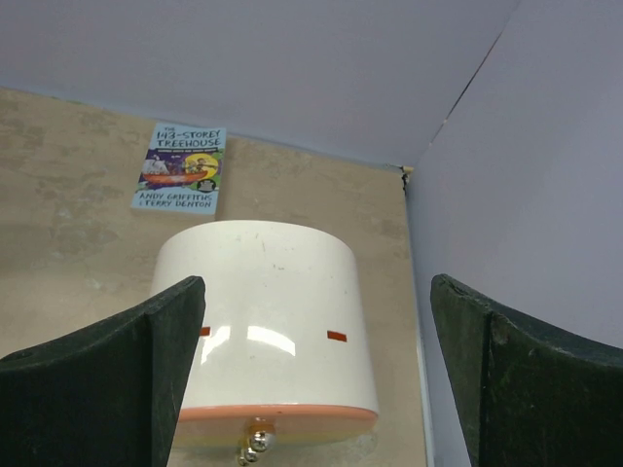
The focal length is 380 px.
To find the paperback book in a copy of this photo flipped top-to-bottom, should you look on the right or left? left
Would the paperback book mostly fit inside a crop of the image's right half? no
